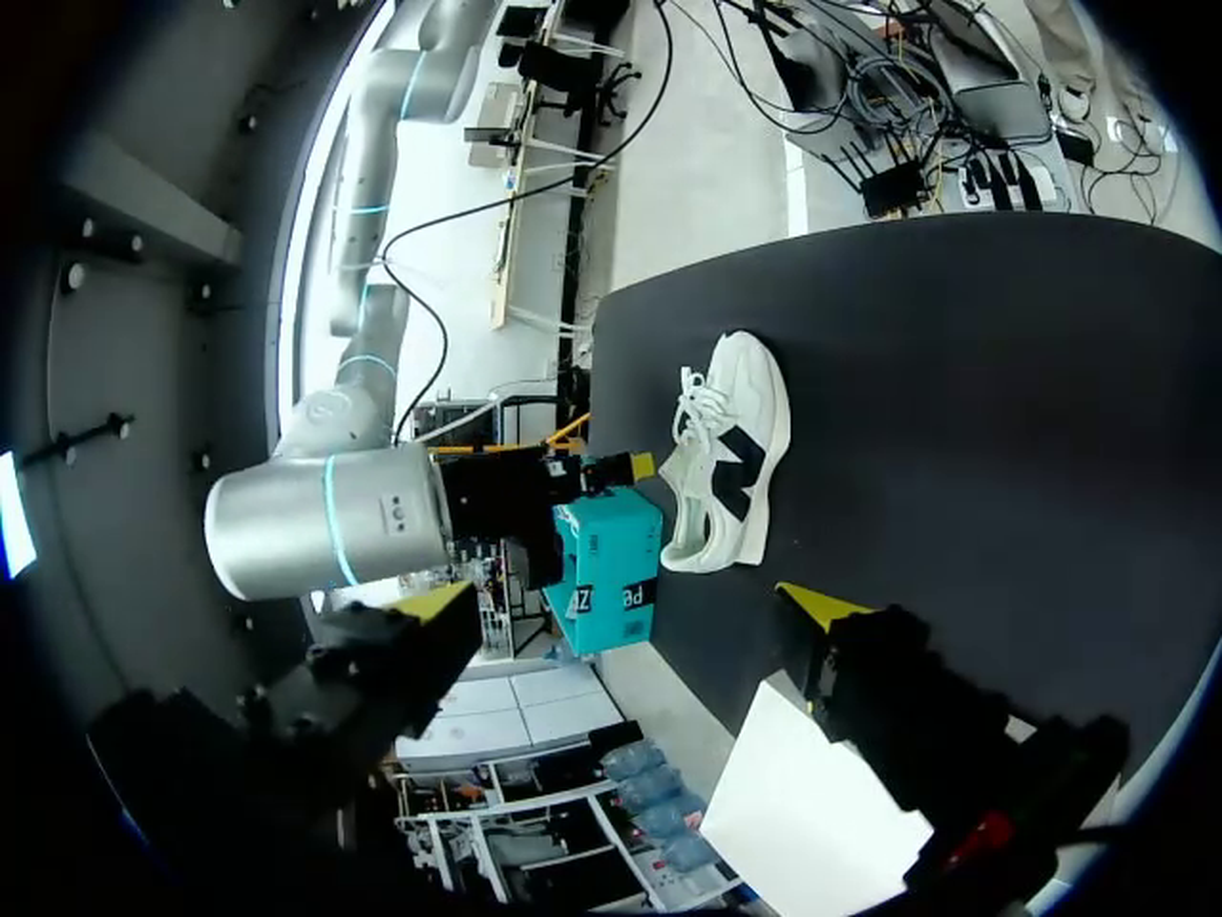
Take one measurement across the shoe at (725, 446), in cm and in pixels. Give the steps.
Real size ≈ 27.9 cm
Opposite edges: (697, 572), (751, 335)
Size in pixels = √((751 - 697)² + (572 - 335)²) = 243 px
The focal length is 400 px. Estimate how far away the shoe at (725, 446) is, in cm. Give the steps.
Depth = focal length · real size / size in pixels = 400 · 27.9 / 243 = 45.9 cm
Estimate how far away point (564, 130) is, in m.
3.046
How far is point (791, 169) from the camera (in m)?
1.179
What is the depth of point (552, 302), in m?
3.477
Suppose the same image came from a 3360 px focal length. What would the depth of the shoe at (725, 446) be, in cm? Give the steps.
Depth = focal length · real size / size in pixels = 3360 · 27.9 / 243 = 385.8 cm
